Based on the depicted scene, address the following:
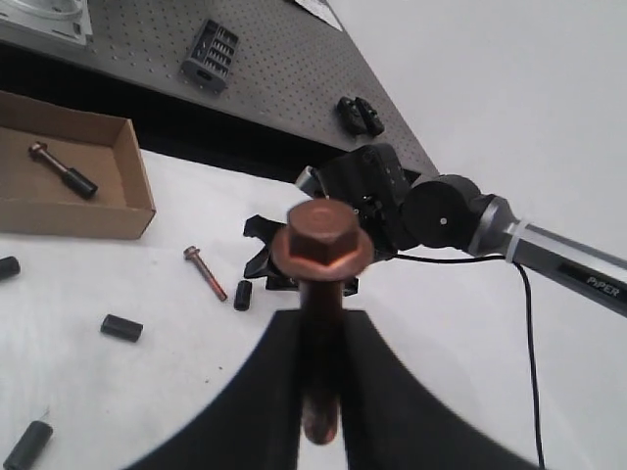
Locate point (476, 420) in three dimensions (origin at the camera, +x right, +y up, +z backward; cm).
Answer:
(22.4, -28.4, -67.2)

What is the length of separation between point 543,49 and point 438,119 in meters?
0.248

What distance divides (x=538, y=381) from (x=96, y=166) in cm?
77.3

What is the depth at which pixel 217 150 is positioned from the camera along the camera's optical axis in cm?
75.7

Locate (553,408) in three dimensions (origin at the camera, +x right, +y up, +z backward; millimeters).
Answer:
(393, -320, -803)

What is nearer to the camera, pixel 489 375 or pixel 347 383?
pixel 347 383

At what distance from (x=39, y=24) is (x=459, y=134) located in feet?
2.556

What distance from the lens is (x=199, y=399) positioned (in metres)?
0.457

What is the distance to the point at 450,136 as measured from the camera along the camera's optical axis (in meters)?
1.048

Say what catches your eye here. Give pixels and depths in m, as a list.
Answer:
- copper bolt (318,246): 0.091 m

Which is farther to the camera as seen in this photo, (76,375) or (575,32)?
(575,32)

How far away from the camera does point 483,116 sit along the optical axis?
0.990 meters

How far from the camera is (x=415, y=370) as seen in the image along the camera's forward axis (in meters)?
0.666

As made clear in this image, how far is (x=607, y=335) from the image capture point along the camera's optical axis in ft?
2.522

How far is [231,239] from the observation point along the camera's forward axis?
62.3cm

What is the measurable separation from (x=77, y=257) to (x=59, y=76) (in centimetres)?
24.4

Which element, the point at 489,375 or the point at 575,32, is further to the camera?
the point at 575,32

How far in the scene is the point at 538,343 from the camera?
853 millimetres
